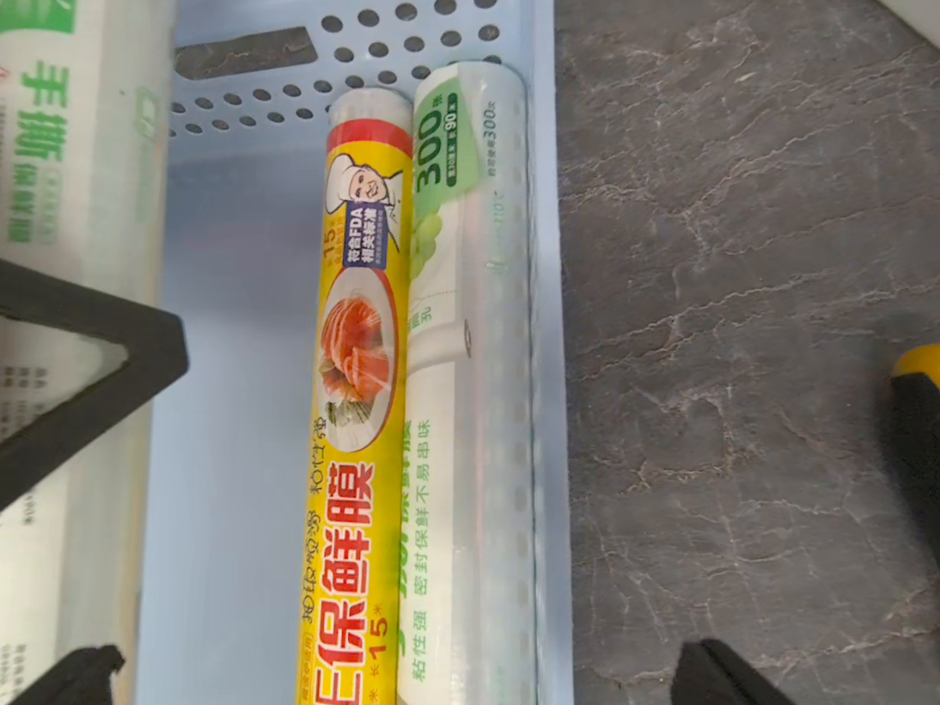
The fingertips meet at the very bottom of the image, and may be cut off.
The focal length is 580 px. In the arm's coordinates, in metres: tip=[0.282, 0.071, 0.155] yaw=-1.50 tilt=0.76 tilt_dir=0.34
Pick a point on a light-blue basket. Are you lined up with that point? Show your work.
Light-blue basket: pixel (411, 11)
Going straight down, the gripper lands at: (466, 614)
Gap right in the picture ≈ -0.013 m
Gap up in the picture ≈ 0.205 m
Picture right, in the arm's axes = (cos(yaw), sin(yaw)) = (cos(-1.50), sin(-1.50)) = (0.071, -0.997)
Picture up, in the arm's axes = (-sin(yaw), cos(yaw)) = (0.997, 0.071)
Move = gap right × picture right + gap up × picture up = -0.013 × (0.071, -0.997) + 0.205 × (0.997, 0.071) = (0.203, 0.028) m
New position = tip + move = (0.282, 0.071) + (0.203, 0.028) = (0.485, 0.099) m
Distance to move = √(0.203² + 0.028²) = 0.205 m
Lined up (within 0.02 m)? 0.205 ≥ 0.02, so no
